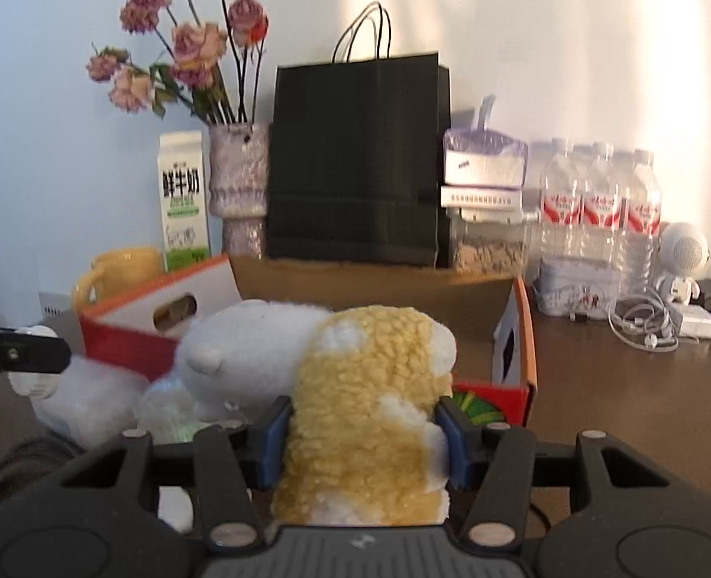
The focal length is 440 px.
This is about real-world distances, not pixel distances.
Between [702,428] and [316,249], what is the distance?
534 millimetres

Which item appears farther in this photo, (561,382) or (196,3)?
(196,3)

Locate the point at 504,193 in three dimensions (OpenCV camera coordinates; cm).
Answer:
(17.4, -11.4, 48.9)

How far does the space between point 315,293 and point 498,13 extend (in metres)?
0.506

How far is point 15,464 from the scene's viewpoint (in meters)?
0.220

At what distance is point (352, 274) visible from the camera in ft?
1.509

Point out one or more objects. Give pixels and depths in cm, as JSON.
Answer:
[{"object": "yellow-and-white plush toy", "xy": [364, 408], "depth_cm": 11.8}]

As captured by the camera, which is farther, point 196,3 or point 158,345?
point 196,3

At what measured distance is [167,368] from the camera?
0.892ft

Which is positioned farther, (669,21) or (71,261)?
(71,261)

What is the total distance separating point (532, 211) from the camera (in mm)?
514

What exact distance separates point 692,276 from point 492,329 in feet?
1.179

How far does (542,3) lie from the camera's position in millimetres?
523

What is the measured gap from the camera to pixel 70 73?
886 millimetres

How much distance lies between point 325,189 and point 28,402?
0.464 m

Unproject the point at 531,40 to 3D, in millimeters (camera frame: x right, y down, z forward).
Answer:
(262, -377, 548)

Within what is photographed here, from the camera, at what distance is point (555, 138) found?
0.555 metres

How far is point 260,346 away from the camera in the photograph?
0.156 m
